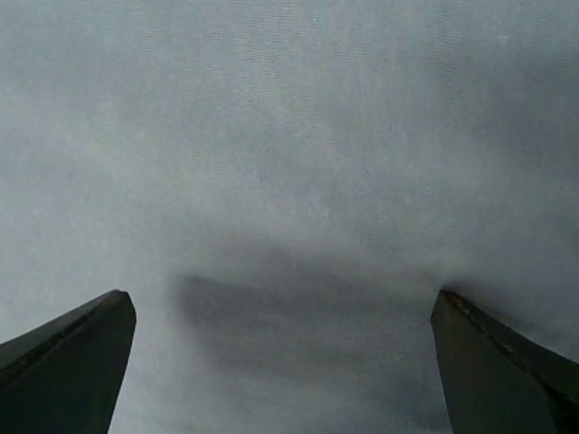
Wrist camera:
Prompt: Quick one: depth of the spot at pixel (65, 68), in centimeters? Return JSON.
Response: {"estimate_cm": 16.0}

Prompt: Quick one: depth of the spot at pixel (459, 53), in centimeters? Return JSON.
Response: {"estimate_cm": 12.8}

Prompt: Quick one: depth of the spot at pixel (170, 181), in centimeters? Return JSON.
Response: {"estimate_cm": 16.1}

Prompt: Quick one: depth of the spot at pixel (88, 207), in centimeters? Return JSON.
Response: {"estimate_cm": 17.2}

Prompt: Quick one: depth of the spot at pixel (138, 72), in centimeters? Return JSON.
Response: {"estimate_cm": 15.3}

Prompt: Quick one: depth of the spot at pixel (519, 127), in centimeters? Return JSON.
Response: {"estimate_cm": 12.9}

